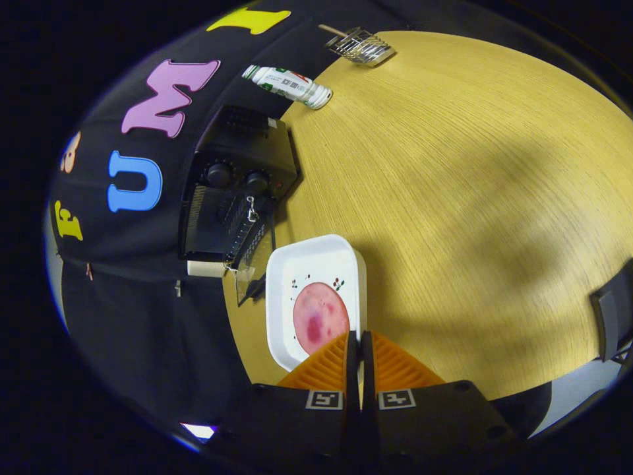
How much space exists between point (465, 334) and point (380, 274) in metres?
0.117

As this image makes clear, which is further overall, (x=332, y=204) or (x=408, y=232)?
(x=332, y=204)

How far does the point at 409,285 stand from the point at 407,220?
0.254 feet

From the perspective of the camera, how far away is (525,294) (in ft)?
0.341

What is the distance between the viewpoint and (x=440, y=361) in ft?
0.506

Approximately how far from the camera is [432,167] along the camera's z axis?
0.598ft

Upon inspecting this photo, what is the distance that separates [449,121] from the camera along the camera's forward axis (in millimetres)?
165

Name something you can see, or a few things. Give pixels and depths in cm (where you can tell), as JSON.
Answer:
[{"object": "small wire basket", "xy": [359, 46]}, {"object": "wooden table", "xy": [476, 198], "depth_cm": 14.7}, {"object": "black toaster oven", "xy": [232, 191], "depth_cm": 33.7}, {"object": "white square plate", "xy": [314, 264]}]

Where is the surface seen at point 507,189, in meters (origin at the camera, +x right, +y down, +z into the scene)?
(0.153, -0.049, 0.122)

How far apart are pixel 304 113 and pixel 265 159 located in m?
0.221

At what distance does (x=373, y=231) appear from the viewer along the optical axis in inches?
9.36

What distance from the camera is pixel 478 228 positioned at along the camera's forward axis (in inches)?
5.69

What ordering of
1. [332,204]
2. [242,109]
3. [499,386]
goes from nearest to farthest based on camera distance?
[499,386]
[332,204]
[242,109]

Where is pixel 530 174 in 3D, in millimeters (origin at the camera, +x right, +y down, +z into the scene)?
(169, -65, 103)

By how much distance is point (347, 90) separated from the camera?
0.313 meters

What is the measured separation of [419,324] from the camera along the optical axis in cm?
18.1

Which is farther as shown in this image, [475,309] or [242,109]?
[242,109]

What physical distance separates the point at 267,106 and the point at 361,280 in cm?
74.5
